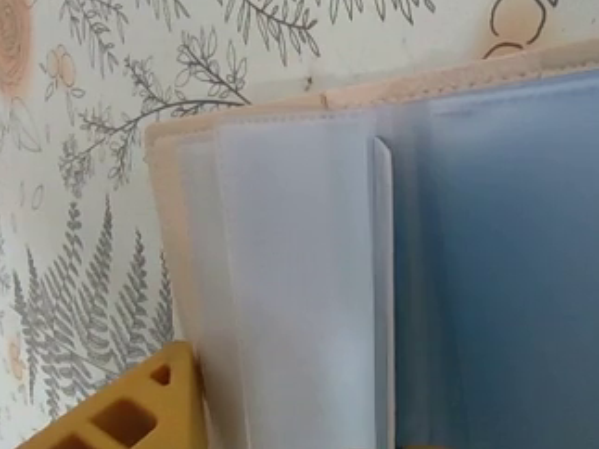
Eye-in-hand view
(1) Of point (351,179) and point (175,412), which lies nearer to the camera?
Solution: Point (351,179).
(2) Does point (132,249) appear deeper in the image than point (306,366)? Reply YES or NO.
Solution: YES.
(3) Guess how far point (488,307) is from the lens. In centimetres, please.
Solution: About 10.7 cm.
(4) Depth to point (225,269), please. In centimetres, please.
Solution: About 16.2 cm.
